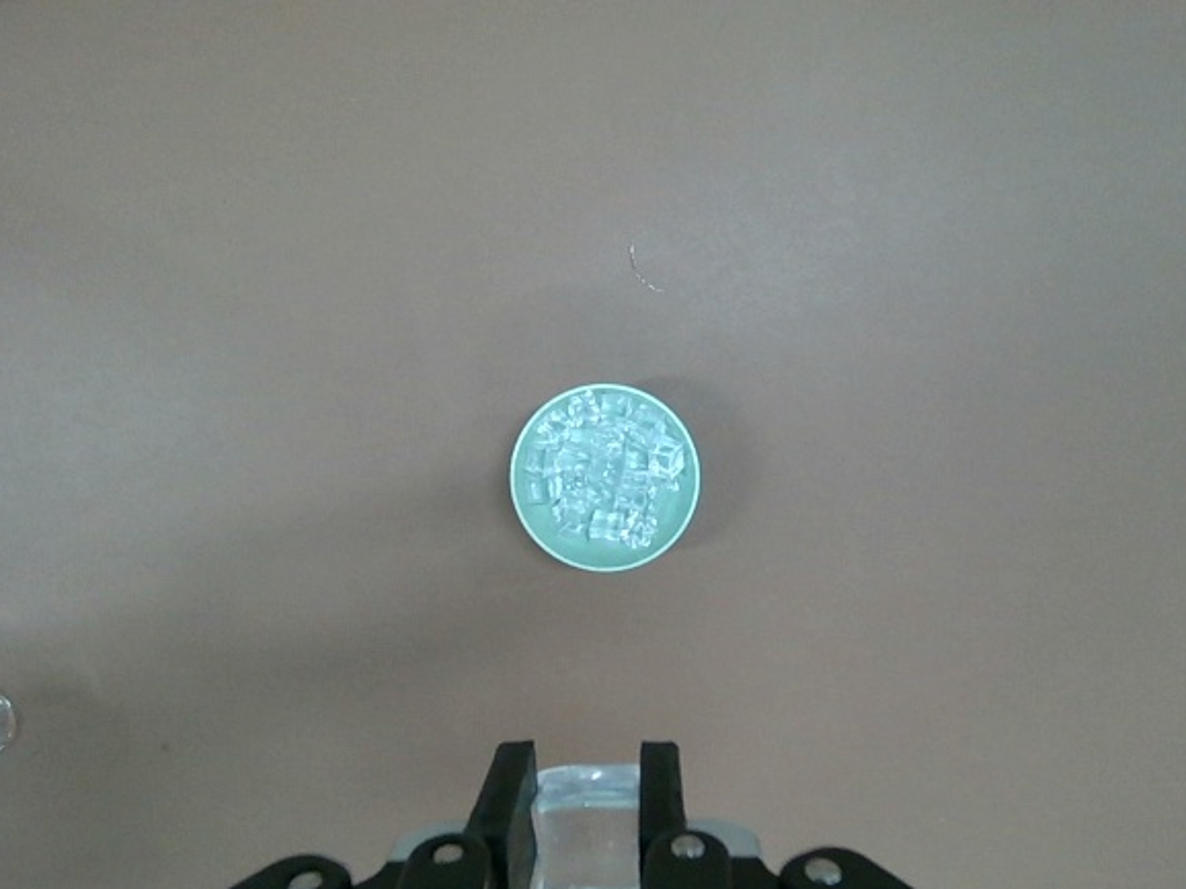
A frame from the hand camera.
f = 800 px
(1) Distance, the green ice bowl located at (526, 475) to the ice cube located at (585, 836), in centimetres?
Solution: around 42.9 centimetres
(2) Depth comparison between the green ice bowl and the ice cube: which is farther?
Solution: the green ice bowl
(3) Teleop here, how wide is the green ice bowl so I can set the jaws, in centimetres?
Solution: around 13.7 centimetres
